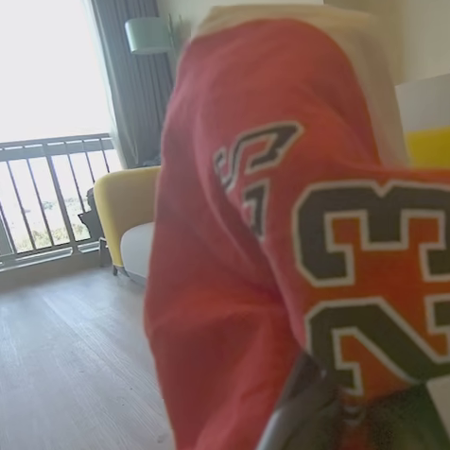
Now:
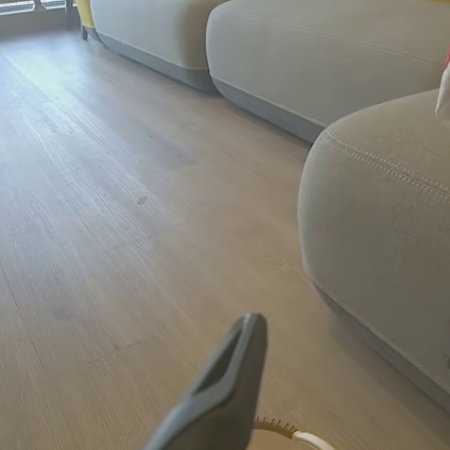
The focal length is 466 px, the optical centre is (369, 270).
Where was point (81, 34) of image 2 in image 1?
[112, 271]
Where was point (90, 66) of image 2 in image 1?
[118, 301]
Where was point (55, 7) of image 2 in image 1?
[90, 249]
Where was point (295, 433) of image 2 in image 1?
out of view
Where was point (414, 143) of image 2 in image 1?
hidden
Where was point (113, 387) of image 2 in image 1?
out of view
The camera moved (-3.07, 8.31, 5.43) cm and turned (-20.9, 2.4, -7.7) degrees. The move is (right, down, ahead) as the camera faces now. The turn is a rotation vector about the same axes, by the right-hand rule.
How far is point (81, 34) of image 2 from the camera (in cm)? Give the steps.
Match in image 1: (112, 271)
Lens distortion: too large to triangulate
Estimated depth ≈ 244.4 cm
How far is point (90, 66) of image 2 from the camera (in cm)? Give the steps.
Match in image 1: (118, 301)
Lens distortion: too large to triangulate
Estimated depth ≈ 200.5 cm
